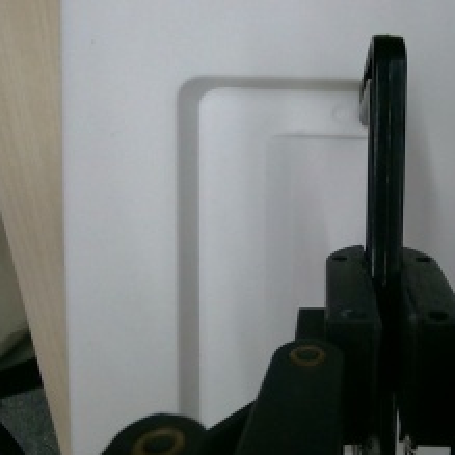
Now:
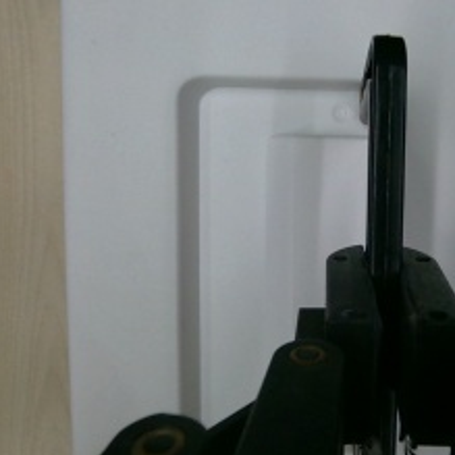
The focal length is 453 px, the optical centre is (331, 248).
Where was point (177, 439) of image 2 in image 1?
on the gripper
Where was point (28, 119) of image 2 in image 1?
out of view
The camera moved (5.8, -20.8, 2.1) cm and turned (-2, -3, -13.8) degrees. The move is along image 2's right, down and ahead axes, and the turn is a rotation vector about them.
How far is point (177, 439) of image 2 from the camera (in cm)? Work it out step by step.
Match in image 1: it moves with the camera, so can't triangulate
Estimated depth ≈ 5.5 cm
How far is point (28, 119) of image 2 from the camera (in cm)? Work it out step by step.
Match in image 1: out of view, so can't triangulate
Estimated depth ≈ 27.6 cm
